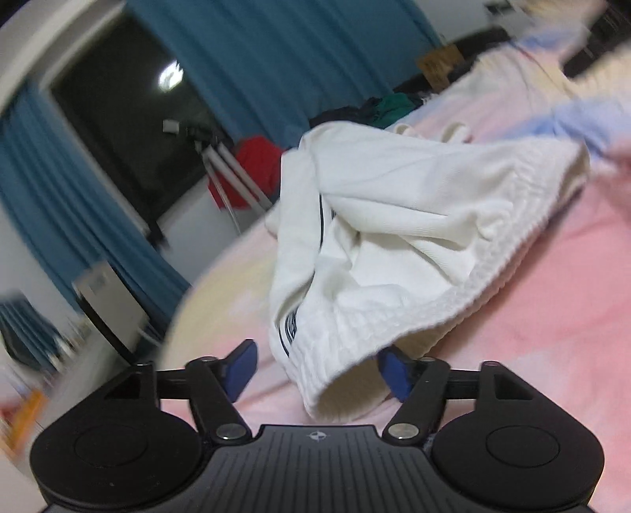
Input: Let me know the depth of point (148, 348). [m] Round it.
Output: It's about 1.77 m away.
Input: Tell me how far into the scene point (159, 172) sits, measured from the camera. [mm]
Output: About 1622 mm.
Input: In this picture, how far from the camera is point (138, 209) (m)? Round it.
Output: 1.65 m or so.
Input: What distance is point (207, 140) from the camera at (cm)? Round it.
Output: Roughly 105 cm from the viewpoint.
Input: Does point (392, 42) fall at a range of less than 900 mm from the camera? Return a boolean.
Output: false
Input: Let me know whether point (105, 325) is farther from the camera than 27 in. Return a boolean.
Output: true
